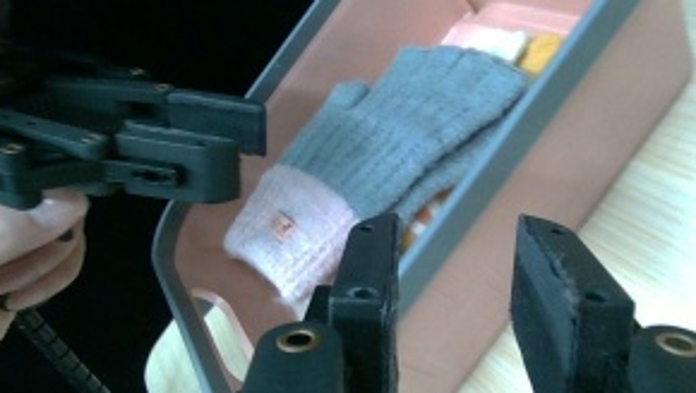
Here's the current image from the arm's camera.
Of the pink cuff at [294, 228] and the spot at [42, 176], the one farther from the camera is the pink cuff at [294, 228].
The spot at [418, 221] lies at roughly 23.5 centimeters from the camera.
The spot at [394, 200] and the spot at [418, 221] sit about 1.7 centimeters from each other.
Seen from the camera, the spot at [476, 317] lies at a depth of 21.4 centimeters.
